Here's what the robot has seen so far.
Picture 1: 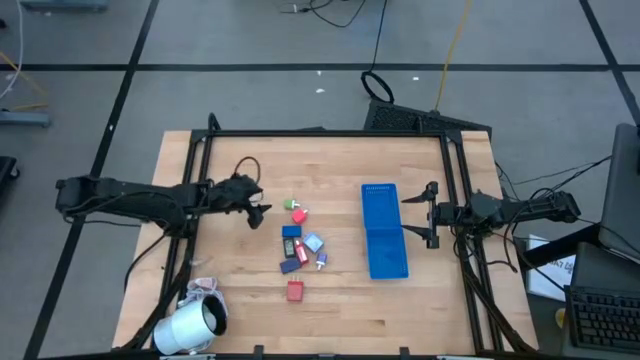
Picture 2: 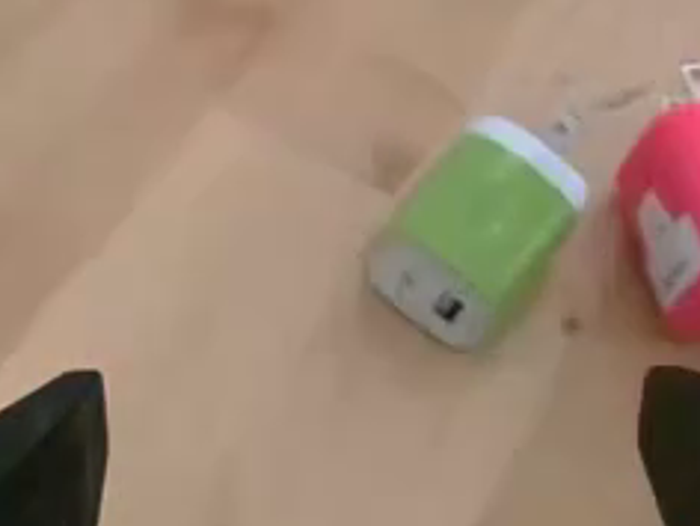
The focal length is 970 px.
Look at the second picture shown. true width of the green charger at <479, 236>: 0.029 meters.
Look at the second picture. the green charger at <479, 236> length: 0.044 meters.
